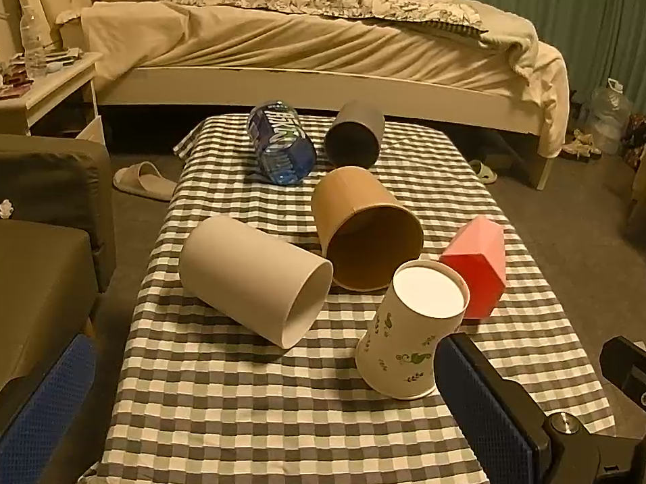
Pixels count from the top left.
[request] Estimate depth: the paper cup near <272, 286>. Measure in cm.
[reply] 27.4 centimeters
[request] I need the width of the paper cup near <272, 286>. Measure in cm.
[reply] 6.6 centimeters
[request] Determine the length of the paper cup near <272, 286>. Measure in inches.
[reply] 4.7 inches
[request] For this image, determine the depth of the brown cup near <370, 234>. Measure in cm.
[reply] 39.5 centimeters
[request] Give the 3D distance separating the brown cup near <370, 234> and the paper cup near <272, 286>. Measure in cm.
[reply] 15.9 centimeters
